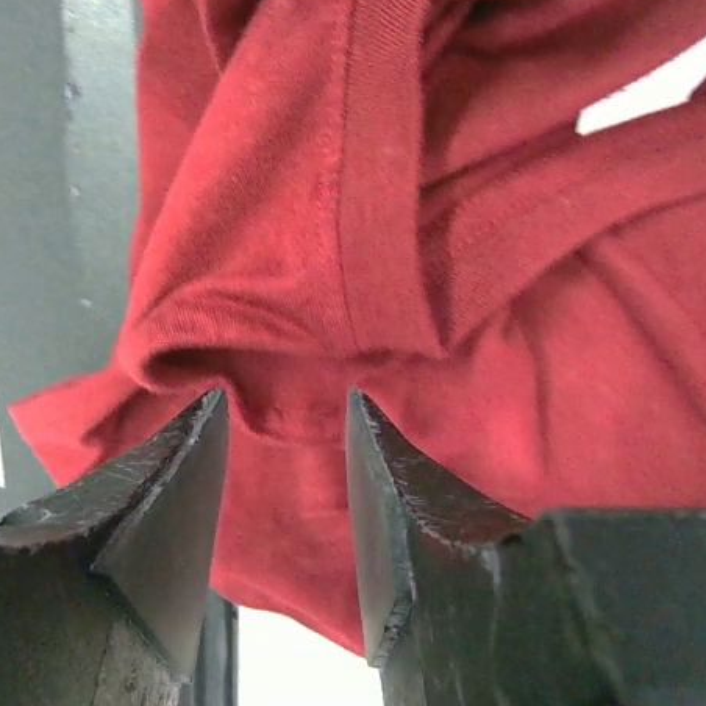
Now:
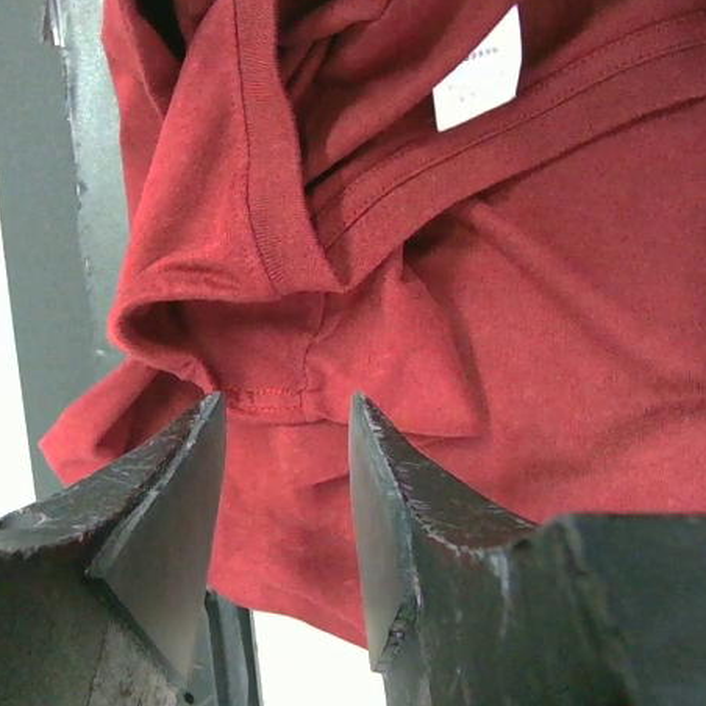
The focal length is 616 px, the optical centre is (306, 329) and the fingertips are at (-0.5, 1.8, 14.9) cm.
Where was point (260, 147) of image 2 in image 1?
[361, 145]
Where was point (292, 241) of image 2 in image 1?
[394, 293]
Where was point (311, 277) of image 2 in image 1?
[409, 340]
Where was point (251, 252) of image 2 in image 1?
[335, 301]
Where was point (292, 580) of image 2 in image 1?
[303, 595]
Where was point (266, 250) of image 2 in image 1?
[356, 301]
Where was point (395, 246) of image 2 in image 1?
[509, 293]
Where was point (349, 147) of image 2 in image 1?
[478, 156]
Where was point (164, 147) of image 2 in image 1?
[221, 115]
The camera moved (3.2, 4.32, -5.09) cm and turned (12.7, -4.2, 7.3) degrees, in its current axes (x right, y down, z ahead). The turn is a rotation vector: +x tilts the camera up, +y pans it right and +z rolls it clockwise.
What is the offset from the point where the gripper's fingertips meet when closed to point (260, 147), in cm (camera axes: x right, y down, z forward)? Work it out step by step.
Match in image 1: (361, 145)
Lens distortion: small
Corrected for the turn = (361, 145) rotated by (-12.7, 4.2, -7.3) degrees = (389, 277)
Disparity in y = 277 − 147 = 130 px
Pixels from centre = 277 − 329 = -52 px
Depth = (focal length × move down − pixels from centre × move ahead) / disparity = (616 × 4.32 − (-52) × (-5.09)) / 130 = (2661.12 − 264.68) / 130 = 2396.44 / 130 = 18.4 cm
Right of the camera = (x − centre x) × depth / focal length = (260 − 306) × 18.4 / 616 = -1.4 cm
Down from the camera = (y − centre y) × depth / focal length = (147 − 329) × 18.4 / 616 = -5.4 cm
From the fingertips = (right, down, depth) − fingertips = (-1.4, -5.4, 18.4) − (-0.5, 1.8, 14.9) = (-0.9, -7.2, 3.5) cm
Would the fingertips close on that exact spot? no
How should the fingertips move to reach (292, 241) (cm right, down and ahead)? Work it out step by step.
Match in image 1: (394, 293)
Lens distortion: small
Corrected for the turn = (394, 293) rotated by (-12.7, 4.2, -7.3) degrees = (445, 416)
Disparity in y = 416 − 241 = 175 px
Pixels from centre = 416 − 329 = 87 px
Depth = (focal length × move down − pixels from centre × move ahead) / disparity = (616 × 4.32 − 87 × (-5.09)) / 175 = (2661.12 − (-442.83)) / 175 = 3103.95 / 175 = 17.7 cm
Right of the camera = (x − centre x) × depth / focal length = (292 − 306) × 17.7 / 616 = -0.4 cm
Down from the camera = (y − centre y) × depth / focal length = (241 − 329) × 17.7 / 616 = -2.5 cm
From the fingertips = (right, down, depth) − fingertips = (-0.4, -2.5, 17.7) − (-0.5, 1.8, 14.9) = (0.1, -4.3, 2.8) cm
Would the fingertips close on that exact spot? no
